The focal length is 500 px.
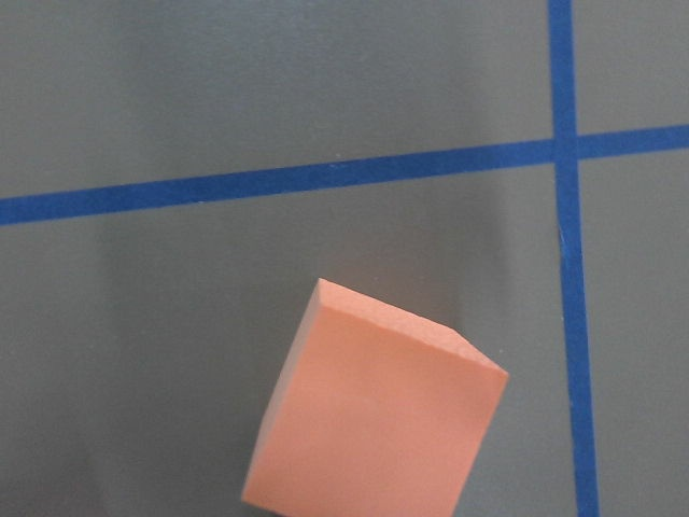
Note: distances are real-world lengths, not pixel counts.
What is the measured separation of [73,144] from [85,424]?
113mm

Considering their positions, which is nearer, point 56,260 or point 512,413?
point 56,260

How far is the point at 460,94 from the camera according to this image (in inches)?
7.99

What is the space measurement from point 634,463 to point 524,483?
0.05 meters

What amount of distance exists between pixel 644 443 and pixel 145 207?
24.1 centimetres

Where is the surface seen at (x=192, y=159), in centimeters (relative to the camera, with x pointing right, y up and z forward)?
(-6.1, 3.8, 19.7)

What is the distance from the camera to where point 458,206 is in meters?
0.21

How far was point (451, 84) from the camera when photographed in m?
0.20

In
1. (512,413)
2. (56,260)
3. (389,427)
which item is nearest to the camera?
(389,427)

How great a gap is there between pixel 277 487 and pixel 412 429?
0.04 m

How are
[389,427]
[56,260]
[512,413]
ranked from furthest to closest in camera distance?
1. [512,413]
2. [56,260]
3. [389,427]

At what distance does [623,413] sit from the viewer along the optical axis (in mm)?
223

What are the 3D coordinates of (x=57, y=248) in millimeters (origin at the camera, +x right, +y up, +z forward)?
(-114, 3, 196)

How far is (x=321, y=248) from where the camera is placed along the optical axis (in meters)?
0.20

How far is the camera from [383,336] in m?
0.14

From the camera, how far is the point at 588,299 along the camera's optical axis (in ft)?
0.71

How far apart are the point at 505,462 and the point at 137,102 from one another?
21.6cm

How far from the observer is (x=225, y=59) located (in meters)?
0.19

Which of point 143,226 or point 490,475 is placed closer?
point 143,226

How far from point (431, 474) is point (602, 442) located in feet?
0.40

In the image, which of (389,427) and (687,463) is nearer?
(389,427)

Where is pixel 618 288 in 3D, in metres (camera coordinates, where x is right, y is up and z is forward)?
(0.120, -0.014, 0.217)

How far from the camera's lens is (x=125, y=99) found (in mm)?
193
